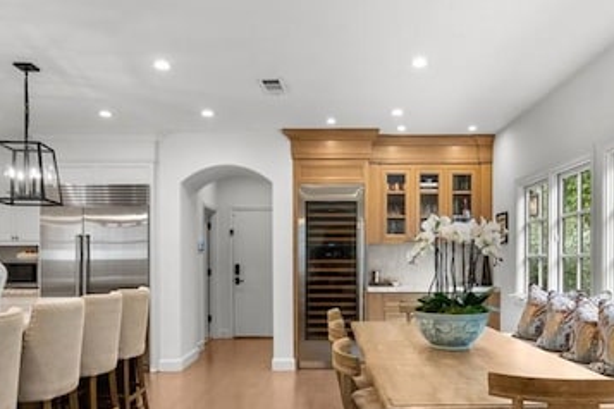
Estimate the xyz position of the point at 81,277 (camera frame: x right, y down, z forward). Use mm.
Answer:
(-2510, 838, 5868)

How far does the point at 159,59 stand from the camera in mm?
3887

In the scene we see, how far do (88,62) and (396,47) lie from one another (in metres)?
2.21

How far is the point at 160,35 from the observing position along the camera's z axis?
3475mm

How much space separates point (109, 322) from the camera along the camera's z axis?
138 inches

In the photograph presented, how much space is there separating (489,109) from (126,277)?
14.0ft

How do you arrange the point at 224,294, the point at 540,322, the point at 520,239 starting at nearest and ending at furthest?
the point at 540,322, the point at 520,239, the point at 224,294

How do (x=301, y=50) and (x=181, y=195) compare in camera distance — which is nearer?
(x=301, y=50)

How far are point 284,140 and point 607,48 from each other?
10.9 feet

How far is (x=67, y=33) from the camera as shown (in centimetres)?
345

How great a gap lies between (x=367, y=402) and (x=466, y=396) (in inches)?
39.6

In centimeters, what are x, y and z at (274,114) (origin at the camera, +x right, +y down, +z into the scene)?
(-31, -87, 528)

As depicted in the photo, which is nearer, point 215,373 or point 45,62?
point 45,62

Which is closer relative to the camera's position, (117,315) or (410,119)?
(117,315)

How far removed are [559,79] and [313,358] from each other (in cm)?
369

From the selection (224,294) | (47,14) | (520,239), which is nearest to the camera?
(47,14)

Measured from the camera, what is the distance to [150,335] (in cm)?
583

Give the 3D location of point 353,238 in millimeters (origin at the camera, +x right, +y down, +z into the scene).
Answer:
(535, 397, 5858)

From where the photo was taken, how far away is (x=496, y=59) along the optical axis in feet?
12.5

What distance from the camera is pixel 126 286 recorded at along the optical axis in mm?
5884

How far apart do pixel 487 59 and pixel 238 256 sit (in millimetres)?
5446

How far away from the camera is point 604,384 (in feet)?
4.91

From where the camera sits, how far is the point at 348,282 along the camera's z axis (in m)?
5.81
